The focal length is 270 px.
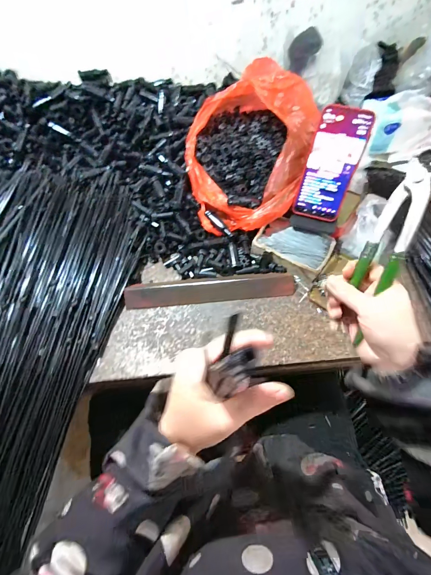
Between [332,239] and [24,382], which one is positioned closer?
[24,382]

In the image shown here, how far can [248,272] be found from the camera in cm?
48.9

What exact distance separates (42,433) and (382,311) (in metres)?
0.45

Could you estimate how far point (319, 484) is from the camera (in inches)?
13.68

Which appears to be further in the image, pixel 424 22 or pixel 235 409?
pixel 424 22

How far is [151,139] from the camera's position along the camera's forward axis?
0.58 metres

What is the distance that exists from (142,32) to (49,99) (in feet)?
0.84

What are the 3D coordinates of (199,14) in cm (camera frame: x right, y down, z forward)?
(-3.4, -58.3, 58.3)

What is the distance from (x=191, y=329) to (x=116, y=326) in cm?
12.4

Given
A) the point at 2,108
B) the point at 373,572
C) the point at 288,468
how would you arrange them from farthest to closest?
the point at 2,108
the point at 288,468
the point at 373,572

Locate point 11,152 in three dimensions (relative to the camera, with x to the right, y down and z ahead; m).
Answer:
(-0.426, -0.283, 0.571)

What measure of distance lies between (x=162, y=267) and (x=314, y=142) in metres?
0.33

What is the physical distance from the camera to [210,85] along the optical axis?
2.099ft

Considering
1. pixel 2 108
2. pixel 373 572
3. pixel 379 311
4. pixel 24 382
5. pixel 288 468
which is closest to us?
pixel 373 572

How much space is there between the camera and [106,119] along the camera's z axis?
620mm

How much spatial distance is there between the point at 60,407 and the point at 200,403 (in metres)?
0.29

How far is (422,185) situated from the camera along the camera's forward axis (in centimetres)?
25.8

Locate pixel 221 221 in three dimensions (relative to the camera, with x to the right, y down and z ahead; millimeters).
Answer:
(11, -121, 500)

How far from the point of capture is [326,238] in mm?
497

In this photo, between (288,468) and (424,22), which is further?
(424,22)

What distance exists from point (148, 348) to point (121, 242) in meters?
0.19

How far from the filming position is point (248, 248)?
0.49 m

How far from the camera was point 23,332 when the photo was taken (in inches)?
15.77
